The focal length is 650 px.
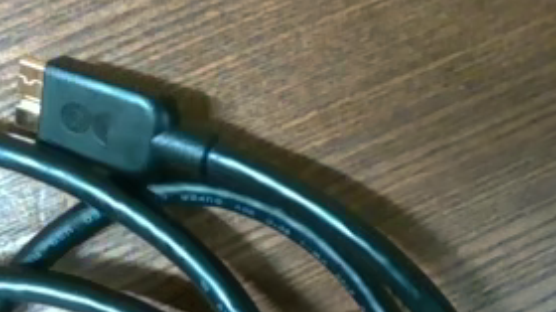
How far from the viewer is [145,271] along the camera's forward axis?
113mm

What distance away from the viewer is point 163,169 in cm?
10.9

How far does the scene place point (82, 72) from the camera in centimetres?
10.9

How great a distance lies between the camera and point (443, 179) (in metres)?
0.119

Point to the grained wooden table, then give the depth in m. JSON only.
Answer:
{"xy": [543, 6], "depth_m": 0.123}

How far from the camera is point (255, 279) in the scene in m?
0.115

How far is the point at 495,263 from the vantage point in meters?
0.119

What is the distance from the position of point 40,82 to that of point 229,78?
0.107ft

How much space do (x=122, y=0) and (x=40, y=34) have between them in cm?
1.5

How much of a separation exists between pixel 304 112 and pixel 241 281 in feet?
0.106

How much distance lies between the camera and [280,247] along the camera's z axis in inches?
4.54

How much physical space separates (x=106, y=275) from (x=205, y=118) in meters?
0.033

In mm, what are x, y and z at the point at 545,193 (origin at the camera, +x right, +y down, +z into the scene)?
(50, 7, 120)

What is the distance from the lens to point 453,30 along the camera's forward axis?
0.121 meters

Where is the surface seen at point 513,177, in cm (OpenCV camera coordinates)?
(4.4, 0.4, 12.0)
